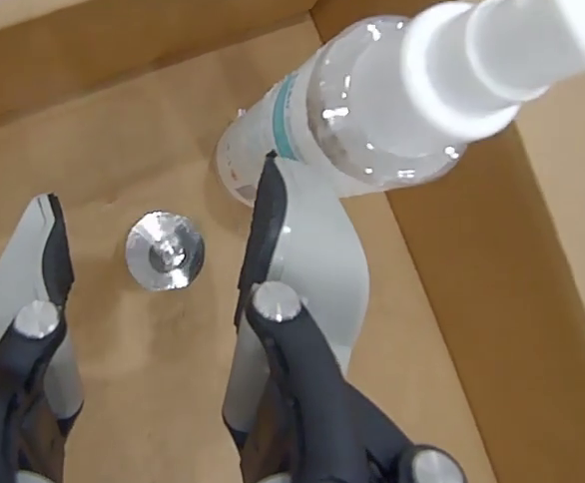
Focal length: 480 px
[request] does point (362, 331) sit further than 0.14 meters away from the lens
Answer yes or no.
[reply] Yes
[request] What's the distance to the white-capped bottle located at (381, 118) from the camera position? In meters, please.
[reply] About 0.099 meters
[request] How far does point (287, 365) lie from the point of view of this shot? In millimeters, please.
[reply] About 83 millimeters
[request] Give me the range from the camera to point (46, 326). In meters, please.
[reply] About 0.079 meters
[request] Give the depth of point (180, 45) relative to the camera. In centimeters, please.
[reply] About 17.5 centimeters
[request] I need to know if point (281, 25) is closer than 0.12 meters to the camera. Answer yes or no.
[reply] No
